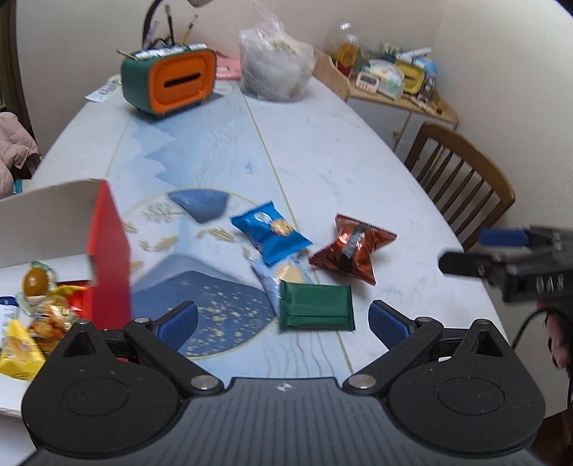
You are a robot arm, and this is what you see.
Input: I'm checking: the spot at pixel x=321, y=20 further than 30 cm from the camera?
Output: Yes
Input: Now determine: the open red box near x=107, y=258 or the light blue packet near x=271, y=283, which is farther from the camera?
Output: The light blue packet
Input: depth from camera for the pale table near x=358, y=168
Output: Approximately 49.9 cm
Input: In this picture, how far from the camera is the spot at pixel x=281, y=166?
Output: Approximately 45.2 cm
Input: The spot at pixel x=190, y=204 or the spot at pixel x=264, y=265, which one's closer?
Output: The spot at pixel x=264, y=265
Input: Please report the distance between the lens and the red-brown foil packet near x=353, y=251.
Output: Approximately 29.2 cm
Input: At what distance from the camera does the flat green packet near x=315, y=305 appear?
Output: Approximately 27.3 cm
